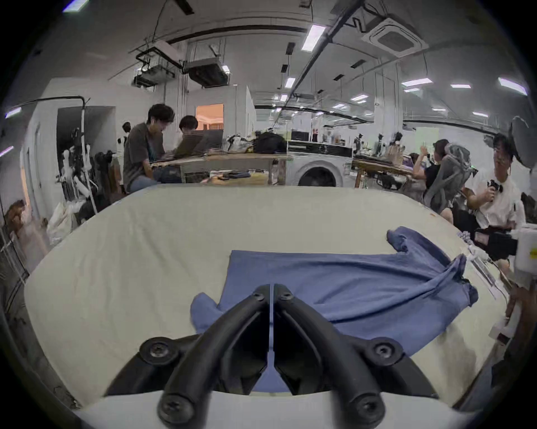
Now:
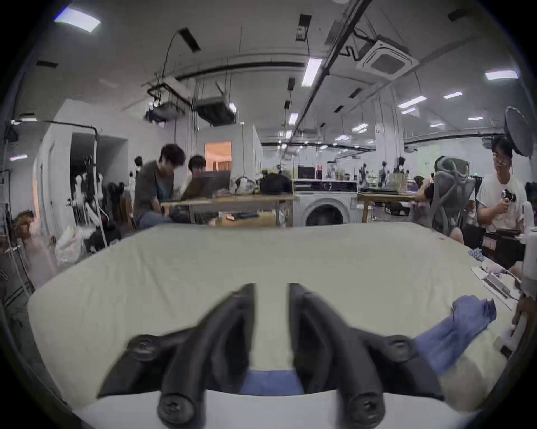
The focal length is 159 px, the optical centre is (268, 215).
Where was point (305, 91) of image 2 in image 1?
[304, 56]
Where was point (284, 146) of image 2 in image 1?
[279, 109]
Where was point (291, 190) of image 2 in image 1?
[285, 150]
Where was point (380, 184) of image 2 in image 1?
[375, 155]
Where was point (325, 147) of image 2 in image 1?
[322, 113]
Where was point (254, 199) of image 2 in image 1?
[247, 158]
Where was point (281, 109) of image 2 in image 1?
[278, 73]
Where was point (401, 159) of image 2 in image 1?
[398, 135]
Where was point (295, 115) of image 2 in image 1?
[292, 79]
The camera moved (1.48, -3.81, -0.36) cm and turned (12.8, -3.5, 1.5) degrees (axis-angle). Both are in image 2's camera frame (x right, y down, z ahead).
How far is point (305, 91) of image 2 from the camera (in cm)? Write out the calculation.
Match in image 1: (304, 56)
Lens distortion: too large to triangulate
Depth ~ 588.6 cm
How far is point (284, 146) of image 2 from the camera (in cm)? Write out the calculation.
Match in image 1: (279, 109)
Lens distortion: too large to triangulate
Depth ~ 779.1 cm
